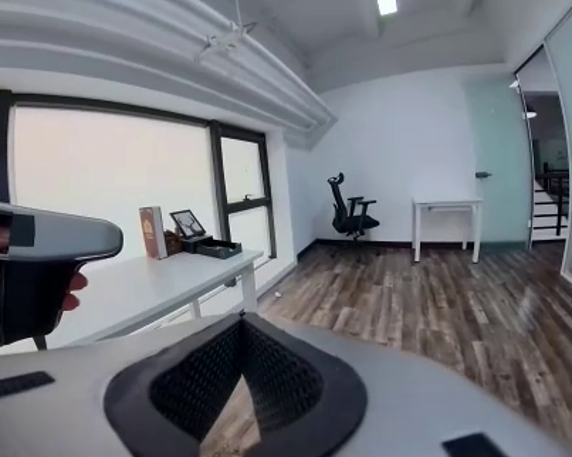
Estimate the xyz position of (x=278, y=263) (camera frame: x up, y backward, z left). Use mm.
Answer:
(-454, -2793, 87)

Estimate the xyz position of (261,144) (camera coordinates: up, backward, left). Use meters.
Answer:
(1.096, -2.632, 0.291)

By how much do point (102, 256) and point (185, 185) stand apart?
1.789 m

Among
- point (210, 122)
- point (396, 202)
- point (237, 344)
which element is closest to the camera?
point (237, 344)

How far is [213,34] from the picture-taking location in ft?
3.161

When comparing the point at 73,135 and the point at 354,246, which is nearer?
the point at 73,135

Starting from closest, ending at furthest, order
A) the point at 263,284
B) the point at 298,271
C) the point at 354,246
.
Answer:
the point at 263,284, the point at 298,271, the point at 354,246

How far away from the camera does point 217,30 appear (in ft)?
2.887

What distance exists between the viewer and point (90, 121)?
91.8cm

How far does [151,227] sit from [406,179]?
315.0 cm

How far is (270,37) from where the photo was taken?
2107mm

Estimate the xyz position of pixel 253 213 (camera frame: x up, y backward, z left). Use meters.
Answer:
(0.180, -2.570, 0.393)

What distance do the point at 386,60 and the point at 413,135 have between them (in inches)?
47.25

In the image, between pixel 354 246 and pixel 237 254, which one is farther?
pixel 354 246

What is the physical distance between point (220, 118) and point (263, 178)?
103.9cm

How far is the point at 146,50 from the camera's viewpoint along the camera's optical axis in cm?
89.0

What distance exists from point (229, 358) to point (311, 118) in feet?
11.194

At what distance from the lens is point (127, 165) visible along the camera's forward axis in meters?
1.198

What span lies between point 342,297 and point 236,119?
2021mm

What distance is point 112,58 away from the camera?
74.2 centimetres

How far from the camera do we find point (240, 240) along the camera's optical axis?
92.97 inches

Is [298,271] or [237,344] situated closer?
[237,344]

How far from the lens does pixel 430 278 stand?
6.959 ft
